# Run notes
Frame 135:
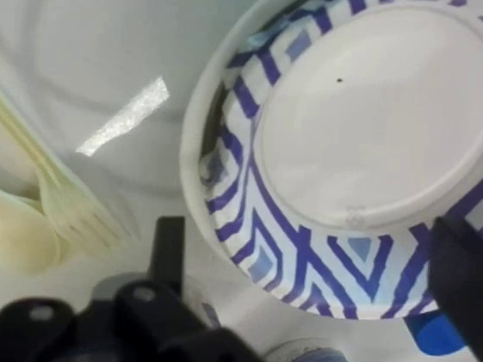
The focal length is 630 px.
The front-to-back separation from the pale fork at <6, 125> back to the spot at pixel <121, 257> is 56 mm.
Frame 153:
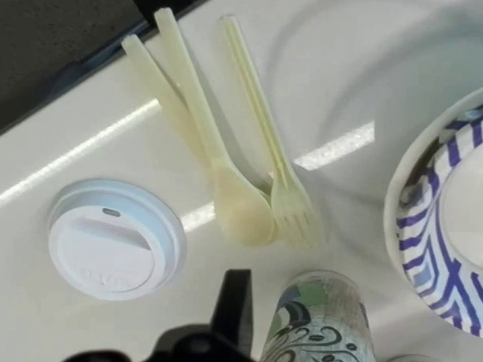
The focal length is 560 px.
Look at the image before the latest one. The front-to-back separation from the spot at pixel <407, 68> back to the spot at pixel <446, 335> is 54 mm.
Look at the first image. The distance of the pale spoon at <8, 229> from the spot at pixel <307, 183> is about 134 mm.
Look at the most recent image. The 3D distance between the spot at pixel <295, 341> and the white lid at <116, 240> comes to 134 mm.
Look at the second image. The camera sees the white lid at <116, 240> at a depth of 367 mm.
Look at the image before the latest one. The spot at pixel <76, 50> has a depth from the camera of 252 mm.
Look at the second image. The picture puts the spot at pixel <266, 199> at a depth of 340 mm.
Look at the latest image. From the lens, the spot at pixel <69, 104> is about 344 mm away.
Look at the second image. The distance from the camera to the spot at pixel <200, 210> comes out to 368 mm.
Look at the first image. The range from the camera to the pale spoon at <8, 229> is 278 mm.
